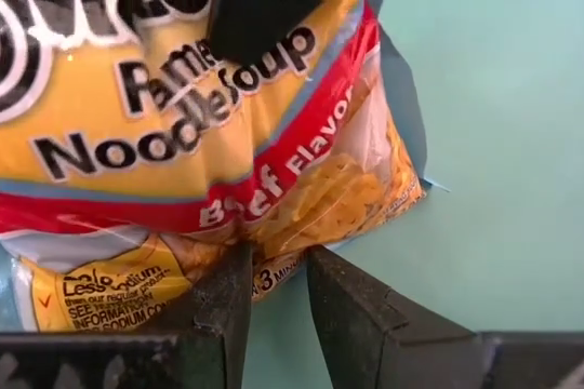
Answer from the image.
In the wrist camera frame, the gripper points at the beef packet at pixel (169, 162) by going up.
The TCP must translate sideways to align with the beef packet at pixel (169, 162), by 26 millimetres to the left.
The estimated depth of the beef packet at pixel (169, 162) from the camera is 73 millimetres.
